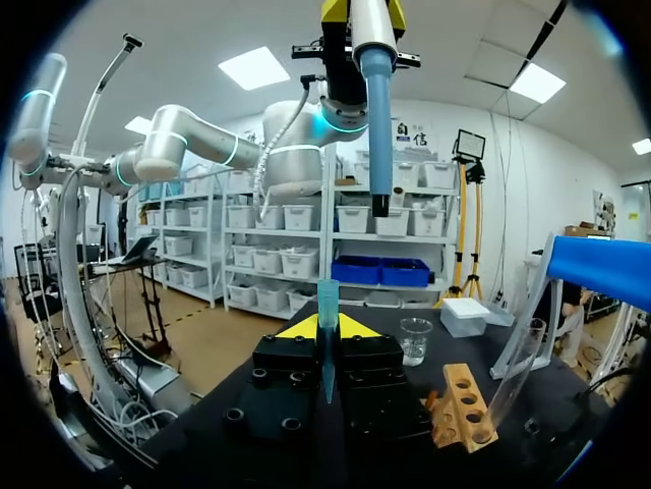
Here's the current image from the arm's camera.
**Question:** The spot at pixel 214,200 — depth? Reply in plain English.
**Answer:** 2.48 metres from the camera.

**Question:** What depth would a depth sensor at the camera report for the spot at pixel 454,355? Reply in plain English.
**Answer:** The depth is 0.35 metres.

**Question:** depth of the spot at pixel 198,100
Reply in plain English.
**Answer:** 2.03 metres or so.

